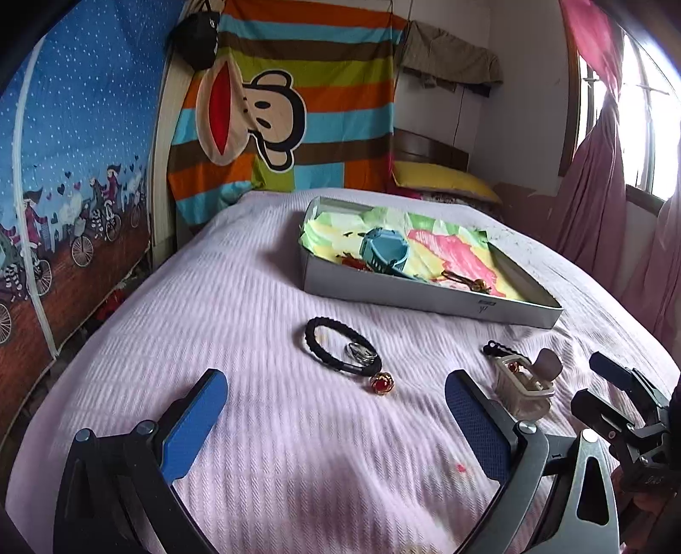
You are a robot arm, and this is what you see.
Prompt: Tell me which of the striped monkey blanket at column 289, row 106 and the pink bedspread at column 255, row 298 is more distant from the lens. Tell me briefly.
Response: The striped monkey blanket.

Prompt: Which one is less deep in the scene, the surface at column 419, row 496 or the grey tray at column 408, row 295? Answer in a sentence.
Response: The surface at column 419, row 496 is nearer.

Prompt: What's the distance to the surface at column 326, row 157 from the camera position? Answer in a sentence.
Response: The camera is 136.5 cm from the surface at column 326, row 157.

